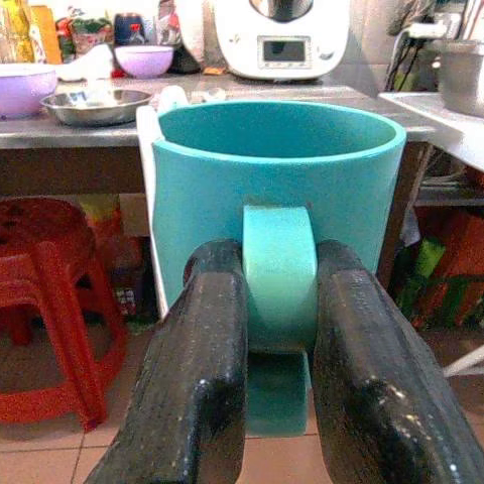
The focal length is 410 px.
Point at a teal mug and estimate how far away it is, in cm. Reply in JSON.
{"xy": [280, 176], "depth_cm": 8.7}
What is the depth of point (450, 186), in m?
1.08
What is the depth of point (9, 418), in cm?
89.3
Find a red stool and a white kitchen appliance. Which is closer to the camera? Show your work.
Red stool: pixel (12, 257), depth ~ 76.9 cm
White kitchen appliance: pixel (271, 39), depth ~ 90.1 cm
Compare the depths: 76.9 < 90.1
Closer to the camera: red stool
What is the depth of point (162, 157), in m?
0.10
